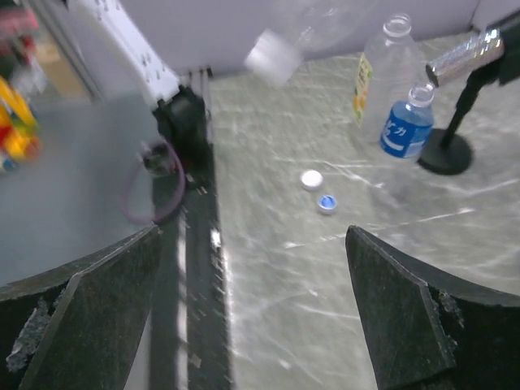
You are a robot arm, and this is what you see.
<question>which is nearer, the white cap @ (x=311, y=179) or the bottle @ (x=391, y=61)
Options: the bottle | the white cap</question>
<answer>the bottle</answer>
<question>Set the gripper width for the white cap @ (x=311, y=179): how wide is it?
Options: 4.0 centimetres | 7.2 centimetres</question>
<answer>4.0 centimetres</answer>
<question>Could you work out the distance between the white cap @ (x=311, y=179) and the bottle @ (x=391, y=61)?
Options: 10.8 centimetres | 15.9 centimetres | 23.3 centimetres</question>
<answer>23.3 centimetres</answer>
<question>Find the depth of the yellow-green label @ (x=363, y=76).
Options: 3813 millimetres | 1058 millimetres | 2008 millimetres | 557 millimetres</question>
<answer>557 millimetres</answer>
